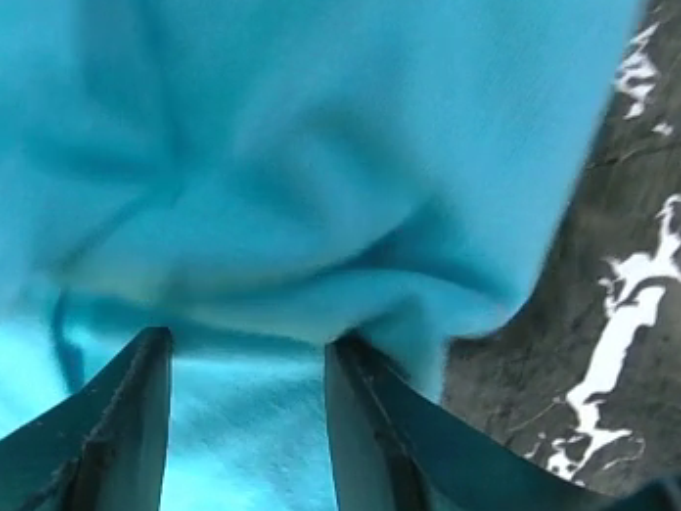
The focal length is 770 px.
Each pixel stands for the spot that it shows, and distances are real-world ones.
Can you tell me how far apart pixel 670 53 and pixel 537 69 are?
0.83 inches

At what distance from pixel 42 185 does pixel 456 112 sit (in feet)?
0.23

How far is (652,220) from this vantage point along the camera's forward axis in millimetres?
134

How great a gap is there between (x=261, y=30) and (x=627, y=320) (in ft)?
0.27

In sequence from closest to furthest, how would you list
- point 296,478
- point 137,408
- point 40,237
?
point 137,408 < point 40,237 < point 296,478

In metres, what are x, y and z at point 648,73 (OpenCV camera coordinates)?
(0.047, -0.028, 0.123)

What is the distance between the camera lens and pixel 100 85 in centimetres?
12.6

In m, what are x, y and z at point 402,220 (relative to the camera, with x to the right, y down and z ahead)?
(0.010, -0.006, 0.128)

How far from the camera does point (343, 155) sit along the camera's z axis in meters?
0.12

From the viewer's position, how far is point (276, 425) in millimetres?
156

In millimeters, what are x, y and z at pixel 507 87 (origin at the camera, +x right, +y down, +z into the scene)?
(25, -25, 118)

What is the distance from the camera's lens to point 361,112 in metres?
0.12

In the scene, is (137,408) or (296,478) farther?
(296,478)

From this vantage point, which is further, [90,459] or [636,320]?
[636,320]

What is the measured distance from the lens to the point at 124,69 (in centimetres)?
12.4

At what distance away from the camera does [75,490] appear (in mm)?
75

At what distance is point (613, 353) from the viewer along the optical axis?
0.15 meters

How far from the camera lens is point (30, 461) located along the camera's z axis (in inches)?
3.22

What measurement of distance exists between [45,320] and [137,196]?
1.50 inches

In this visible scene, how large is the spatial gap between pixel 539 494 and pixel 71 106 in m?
0.10

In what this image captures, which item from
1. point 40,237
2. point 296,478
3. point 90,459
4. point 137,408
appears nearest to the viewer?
point 90,459

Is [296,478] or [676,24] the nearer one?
[676,24]

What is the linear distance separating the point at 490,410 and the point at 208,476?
6.2cm
